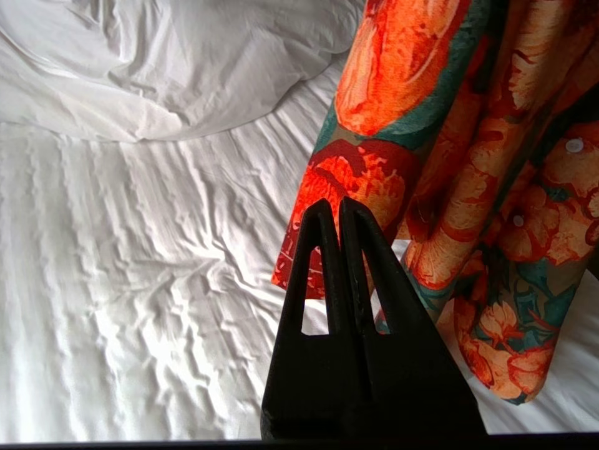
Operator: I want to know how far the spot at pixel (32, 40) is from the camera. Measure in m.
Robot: 0.837 metres
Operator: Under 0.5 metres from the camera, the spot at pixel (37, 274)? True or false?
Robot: False
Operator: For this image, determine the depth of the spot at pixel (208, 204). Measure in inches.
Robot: 32.0 inches
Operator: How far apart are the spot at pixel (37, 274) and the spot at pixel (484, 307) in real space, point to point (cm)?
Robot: 72.4 centimetres
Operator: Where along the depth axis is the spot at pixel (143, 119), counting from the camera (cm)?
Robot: 87.8 centimetres
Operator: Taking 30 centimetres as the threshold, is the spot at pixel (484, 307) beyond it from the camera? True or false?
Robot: True
